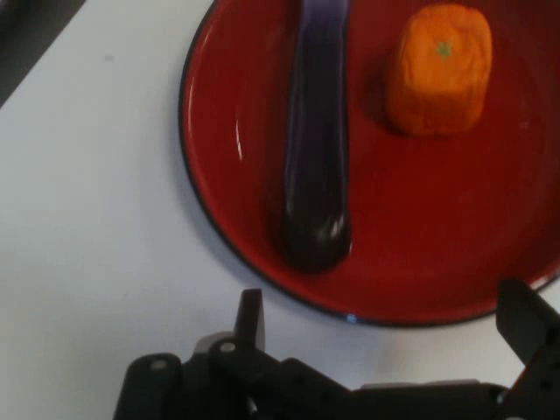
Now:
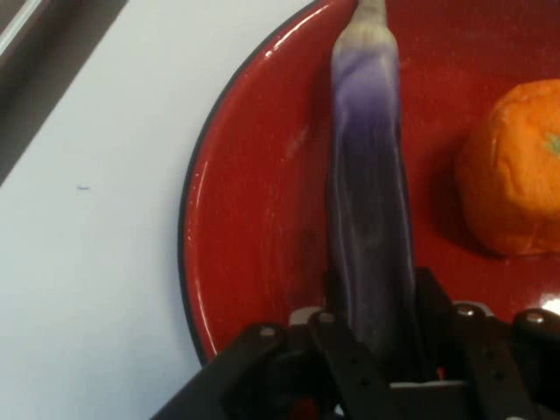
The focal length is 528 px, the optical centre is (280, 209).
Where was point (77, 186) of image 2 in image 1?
[107, 54]
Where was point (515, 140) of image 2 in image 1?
[416, 43]
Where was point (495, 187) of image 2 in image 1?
[399, 77]
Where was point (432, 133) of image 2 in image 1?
[375, 43]
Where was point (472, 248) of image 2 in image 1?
[387, 127]
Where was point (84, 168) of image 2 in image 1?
[113, 41]
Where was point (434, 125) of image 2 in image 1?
[377, 37]
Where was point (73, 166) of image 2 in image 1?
[104, 39]
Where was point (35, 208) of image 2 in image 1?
[74, 67]
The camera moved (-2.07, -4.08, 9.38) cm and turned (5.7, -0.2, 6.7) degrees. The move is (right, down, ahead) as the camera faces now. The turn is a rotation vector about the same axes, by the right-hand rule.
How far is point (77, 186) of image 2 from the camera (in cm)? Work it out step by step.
In image 1: (107, 54)
Lens distortion: small
Corrected for the turn = (107, 54) rotated by (-5.7, 0.2, -6.7) degrees = (99, 130)
Shift in y = 130 - 186 = -56 px
Pixels from centre = 130 - 209 = -79 px
Depth = (focal length * move down - pixels from centre * move ahead) / shift = (528 * (-4.08) - (-79) * 9.38) / (-56) = (-2154.24 - (-741.02)) / (-56) = -1413.22 / (-56) = 25.2 cm
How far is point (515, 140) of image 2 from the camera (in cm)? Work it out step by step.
In image 1: (416, 43)
Lens distortion: small
Corrected for the turn = (416, 43) rotated by (-5.7, 0.2, -6.7) degrees = (398, 85)
Shift in x = 398 - 515 = -117 px
Pixels from centre = 398 - 280 = 118 px
Depth = (focal length * move right - pixels from centre * move ahead) / shift = (528 * (-2.07) - 118 * 9.38) / (-117) = (-1092.96 - 1106.84) / (-117) = -2199.8 / (-117) = 18.8 cm
